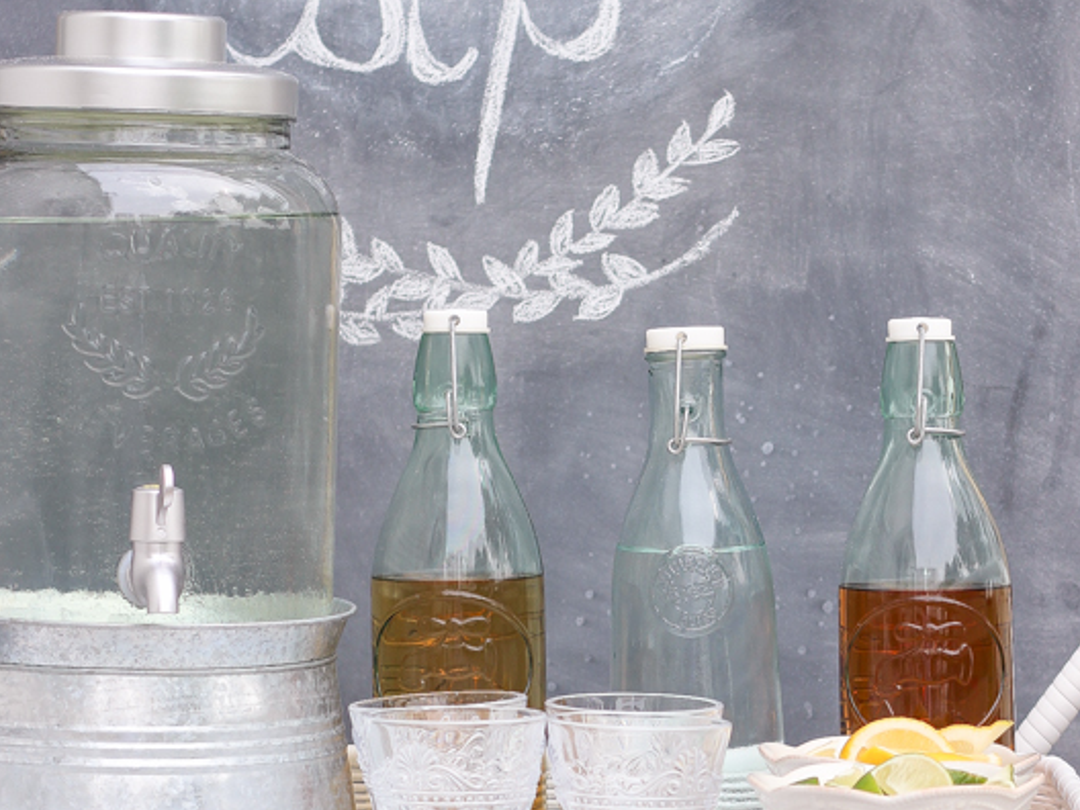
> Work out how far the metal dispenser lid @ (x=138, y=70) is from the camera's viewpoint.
Around 1.729 metres
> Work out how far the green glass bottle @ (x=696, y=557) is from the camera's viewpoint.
Around 1.869 metres
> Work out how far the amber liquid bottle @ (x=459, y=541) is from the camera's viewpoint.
Around 1.871 metres
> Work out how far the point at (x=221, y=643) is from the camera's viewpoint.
Around 1.718 metres
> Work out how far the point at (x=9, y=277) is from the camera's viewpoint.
Around 1.829 metres
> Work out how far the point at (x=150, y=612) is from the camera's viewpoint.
Around 1.709 metres
